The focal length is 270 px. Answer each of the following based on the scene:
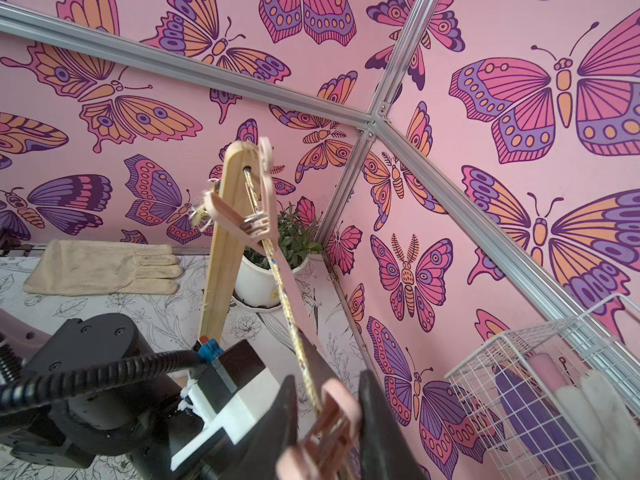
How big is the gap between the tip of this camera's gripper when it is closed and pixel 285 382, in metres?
0.017

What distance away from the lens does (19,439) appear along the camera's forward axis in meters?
0.213

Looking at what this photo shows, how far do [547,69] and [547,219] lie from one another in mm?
188

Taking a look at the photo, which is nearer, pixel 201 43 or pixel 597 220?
pixel 597 220

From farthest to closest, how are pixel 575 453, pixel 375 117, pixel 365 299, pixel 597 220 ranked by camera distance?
1. pixel 365 299
2. pixel 375 117
3. pixel 597 220
4. pixel 575 453

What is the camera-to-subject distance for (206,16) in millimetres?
444

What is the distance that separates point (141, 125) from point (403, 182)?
533mm

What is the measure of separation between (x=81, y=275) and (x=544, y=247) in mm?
801

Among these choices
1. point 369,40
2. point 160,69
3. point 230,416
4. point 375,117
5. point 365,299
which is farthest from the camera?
point 365,299

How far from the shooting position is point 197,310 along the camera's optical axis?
58.6 centimetres

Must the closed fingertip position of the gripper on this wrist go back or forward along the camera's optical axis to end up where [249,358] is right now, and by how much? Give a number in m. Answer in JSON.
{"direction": "forward", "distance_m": 0.085}

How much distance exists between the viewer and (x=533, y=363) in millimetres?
303

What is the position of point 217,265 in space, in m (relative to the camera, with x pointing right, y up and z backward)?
(-0.097, -0.022, -0.262)

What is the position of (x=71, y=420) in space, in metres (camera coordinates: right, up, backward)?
(-0.176, -0.119, -0.198)

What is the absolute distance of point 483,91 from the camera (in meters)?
0.428

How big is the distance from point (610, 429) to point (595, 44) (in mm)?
386

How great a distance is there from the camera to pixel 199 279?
2.102 feet

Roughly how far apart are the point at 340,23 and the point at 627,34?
0.413 m

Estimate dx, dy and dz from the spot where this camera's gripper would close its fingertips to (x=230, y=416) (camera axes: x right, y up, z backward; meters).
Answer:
(-0.057, -0.049, -0.069)

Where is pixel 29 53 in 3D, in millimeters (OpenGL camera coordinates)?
(-435, 262, -412)

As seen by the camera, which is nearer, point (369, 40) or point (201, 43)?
point (201, 43)

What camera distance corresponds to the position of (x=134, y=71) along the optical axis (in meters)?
0.462

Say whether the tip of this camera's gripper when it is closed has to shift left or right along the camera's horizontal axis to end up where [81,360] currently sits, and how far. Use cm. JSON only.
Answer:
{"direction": "left", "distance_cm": 16.5}

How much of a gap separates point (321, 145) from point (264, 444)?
2.155 feet

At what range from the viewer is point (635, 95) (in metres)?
0.281

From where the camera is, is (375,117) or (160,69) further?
(375,117)

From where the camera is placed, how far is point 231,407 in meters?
0.165
